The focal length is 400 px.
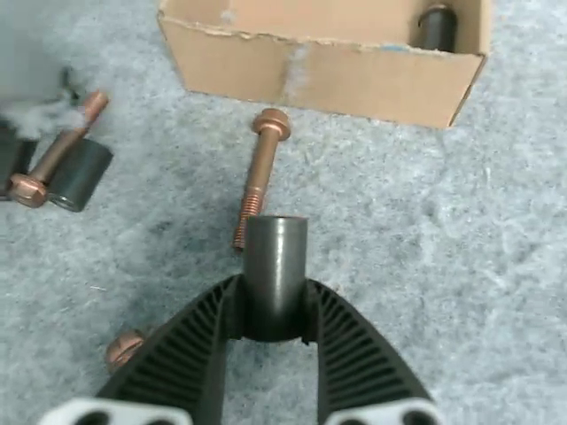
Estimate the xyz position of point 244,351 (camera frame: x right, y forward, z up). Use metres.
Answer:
(-0.021, 0.169, -0.059)

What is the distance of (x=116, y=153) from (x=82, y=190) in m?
0.031

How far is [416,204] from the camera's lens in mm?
196

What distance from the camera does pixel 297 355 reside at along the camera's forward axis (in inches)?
6.58

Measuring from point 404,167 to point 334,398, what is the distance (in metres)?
0.145

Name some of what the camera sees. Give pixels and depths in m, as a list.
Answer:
- dark sleeve (275, 252): 0.106 m
- copper bolt (258, 173): 0.199 m

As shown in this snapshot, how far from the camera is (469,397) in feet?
0.519

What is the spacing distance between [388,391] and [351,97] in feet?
0.522

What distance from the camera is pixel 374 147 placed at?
212 mm

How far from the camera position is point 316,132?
0.217 meters

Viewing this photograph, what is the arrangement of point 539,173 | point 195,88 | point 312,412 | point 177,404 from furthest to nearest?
point 195,88 > point 539,173 > point 312,412 > point 177,404

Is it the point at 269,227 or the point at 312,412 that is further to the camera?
the point at 312,412

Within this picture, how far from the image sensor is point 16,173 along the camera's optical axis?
203 mm

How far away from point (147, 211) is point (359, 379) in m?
0.147

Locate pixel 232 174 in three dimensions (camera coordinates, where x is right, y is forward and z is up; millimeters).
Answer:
(-32, 207, 20)

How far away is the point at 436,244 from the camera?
0.612 ft

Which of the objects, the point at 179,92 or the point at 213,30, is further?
the point at 179,92

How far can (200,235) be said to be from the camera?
193 millimetres
